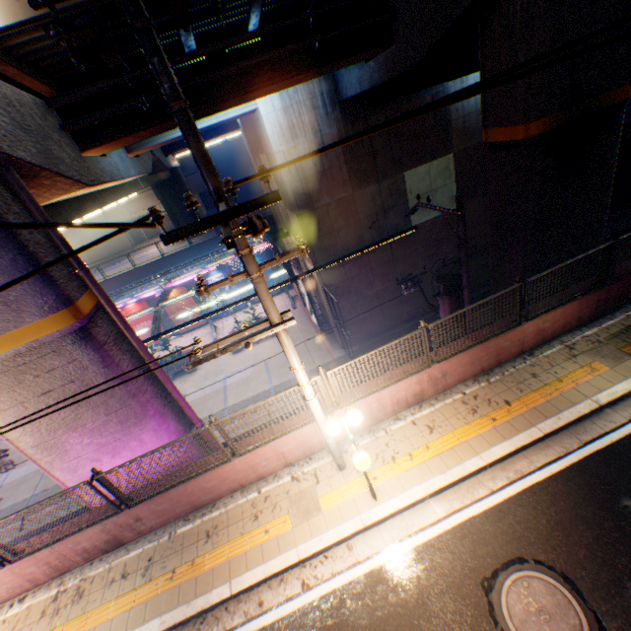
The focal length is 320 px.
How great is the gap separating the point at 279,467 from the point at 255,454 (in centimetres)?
82

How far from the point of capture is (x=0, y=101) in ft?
19.3

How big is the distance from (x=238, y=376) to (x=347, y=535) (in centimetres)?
1675

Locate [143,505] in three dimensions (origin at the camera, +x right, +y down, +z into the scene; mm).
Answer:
(-3779, 4169, 6930)

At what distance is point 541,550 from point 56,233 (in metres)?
10.6

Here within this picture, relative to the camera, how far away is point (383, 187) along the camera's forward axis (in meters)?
16.8

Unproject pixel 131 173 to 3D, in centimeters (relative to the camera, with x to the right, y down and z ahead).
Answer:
(-728, -564, 1249)

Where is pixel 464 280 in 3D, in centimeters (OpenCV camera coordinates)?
(446, -105, 942)

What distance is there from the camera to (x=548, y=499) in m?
5.74

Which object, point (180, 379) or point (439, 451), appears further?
point (180, 379)

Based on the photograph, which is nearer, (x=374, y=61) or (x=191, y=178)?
(x=374, y=61)

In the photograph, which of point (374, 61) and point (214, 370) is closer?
point (374, 61)

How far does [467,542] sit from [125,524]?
7.09 metres

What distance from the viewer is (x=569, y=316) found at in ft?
26.9

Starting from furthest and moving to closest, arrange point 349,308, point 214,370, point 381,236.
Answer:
point 214,370, point 349,308, point 381,236

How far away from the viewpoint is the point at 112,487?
255 inches

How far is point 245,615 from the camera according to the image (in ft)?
18.6

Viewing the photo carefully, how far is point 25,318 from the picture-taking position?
6141mm

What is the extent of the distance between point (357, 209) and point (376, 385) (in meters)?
11.9

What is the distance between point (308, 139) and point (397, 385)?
12.5 metres

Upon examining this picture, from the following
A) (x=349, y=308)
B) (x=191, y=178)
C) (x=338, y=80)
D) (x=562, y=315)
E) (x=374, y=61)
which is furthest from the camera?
(x=191, y=178)

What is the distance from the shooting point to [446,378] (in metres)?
7.89

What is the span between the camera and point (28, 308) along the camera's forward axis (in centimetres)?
607
